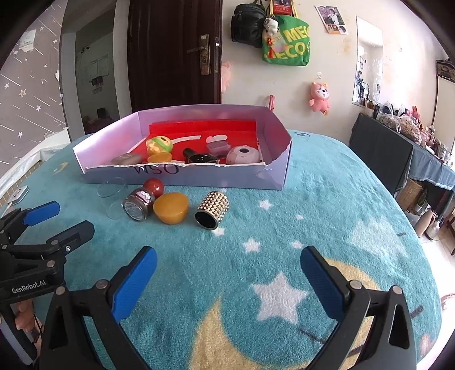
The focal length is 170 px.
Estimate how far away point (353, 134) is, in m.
1.102
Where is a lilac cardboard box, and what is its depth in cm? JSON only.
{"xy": [227, 178], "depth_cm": 19.6}
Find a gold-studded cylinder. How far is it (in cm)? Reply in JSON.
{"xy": [212, 210], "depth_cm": 15.0}
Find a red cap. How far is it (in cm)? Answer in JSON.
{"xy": [154, 187], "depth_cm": 18.1}
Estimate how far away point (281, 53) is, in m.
0.759
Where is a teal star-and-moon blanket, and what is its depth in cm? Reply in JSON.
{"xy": [313, 205], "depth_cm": 18.5}
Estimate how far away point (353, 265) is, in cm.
11.9
